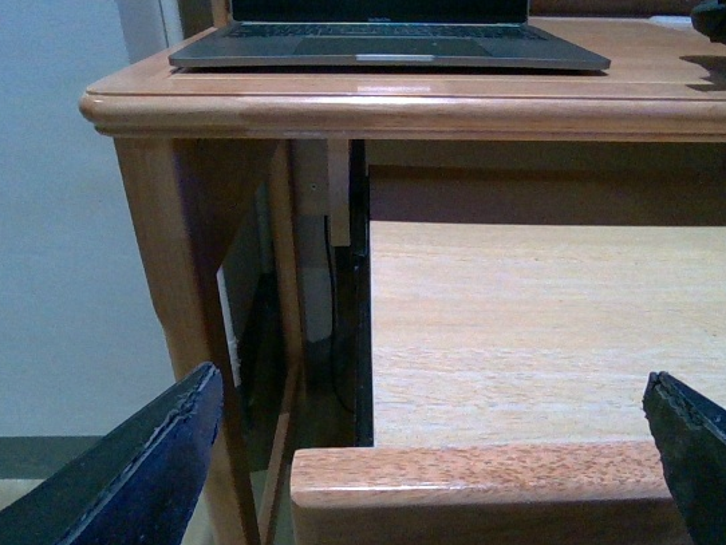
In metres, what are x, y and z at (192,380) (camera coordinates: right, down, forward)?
(-0.029, 0.019, 0.093)

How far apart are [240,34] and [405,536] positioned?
1.355 ft

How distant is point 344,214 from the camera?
13.77 inches

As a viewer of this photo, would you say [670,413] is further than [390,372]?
No

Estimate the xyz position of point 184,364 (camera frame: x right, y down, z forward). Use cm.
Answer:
(-13.4, 7.0, 40.8)

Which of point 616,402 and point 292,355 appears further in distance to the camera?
point 292,355

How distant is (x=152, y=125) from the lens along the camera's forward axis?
0.30 m

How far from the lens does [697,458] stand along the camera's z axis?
8.4 centimetres

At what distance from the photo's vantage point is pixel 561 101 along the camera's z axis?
0.29 metres

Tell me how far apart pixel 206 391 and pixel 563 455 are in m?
0.11

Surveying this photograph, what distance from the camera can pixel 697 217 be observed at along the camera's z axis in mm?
341

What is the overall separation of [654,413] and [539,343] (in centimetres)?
13.6

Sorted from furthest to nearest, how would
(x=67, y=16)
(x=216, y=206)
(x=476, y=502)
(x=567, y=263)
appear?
(x=67, y=16) > (x=216, y=206) > (x=567, y=263) > (x=476, y=502)

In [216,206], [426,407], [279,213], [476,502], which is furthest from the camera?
[279,213]

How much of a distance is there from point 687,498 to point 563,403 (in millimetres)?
114

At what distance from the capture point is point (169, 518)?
84 mm

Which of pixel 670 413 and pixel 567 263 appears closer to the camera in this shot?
pixel 670 413

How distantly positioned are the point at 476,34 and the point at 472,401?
337 millimetres

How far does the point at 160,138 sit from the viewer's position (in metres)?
0.30

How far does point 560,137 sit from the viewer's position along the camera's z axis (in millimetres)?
301

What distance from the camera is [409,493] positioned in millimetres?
145

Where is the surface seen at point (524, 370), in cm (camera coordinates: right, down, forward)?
(6.6, 4.0, 21.5)

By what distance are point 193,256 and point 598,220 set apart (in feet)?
0.87
